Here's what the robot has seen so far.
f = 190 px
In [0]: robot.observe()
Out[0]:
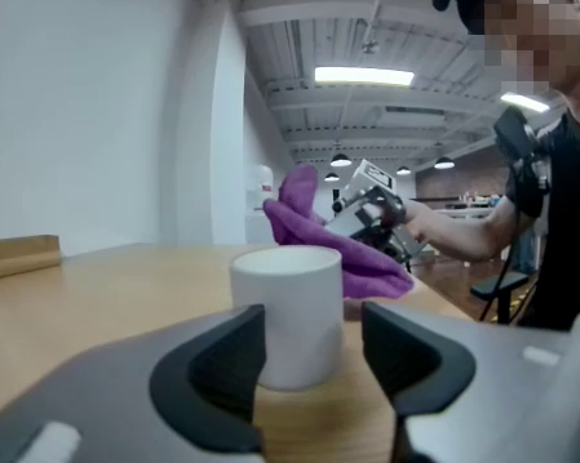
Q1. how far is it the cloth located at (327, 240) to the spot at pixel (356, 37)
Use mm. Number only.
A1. 2684

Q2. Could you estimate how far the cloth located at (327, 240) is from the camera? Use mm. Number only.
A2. 180

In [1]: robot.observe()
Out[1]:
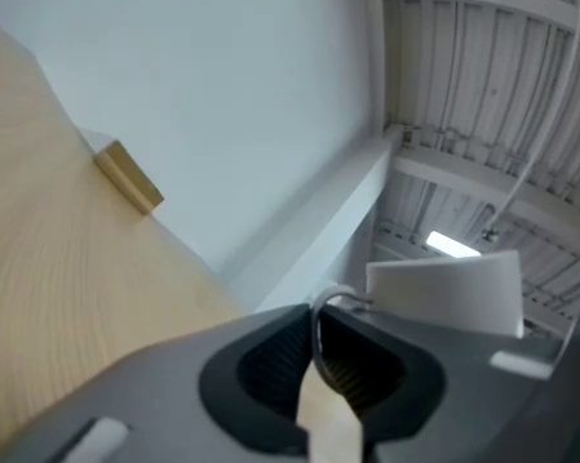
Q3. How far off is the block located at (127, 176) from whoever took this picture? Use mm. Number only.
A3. 446

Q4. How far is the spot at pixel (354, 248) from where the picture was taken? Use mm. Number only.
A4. 2793

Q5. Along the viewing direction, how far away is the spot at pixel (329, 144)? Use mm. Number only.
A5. 1249

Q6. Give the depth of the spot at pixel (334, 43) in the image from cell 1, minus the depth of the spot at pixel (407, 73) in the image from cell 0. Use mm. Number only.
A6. -609

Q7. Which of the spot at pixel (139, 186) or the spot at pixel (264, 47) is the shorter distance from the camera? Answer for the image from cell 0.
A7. spot at pixel (139, 186)

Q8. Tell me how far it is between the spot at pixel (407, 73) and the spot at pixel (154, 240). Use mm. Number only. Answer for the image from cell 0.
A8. 2604

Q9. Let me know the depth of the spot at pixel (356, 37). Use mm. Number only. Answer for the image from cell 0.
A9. 1523

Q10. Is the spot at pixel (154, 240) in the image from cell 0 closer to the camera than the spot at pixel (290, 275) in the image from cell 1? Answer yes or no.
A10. Yes.

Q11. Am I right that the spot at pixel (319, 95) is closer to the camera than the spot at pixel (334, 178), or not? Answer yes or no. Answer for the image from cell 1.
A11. Yes.

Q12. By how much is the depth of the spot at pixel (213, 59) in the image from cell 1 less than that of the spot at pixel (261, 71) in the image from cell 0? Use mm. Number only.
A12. 1671

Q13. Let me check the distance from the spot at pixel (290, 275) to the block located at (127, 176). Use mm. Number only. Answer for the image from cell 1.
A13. 912

